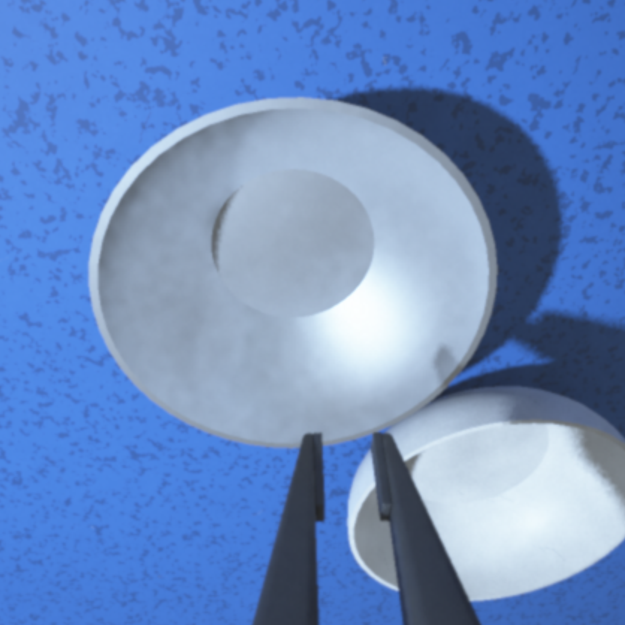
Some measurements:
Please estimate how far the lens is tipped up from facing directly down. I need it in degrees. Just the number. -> 33
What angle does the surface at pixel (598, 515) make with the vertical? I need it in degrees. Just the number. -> 14
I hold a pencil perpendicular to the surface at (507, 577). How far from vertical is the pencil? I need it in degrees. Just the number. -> 85
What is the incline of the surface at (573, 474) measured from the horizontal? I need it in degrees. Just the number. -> 44
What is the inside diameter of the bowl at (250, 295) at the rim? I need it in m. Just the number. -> 0.099
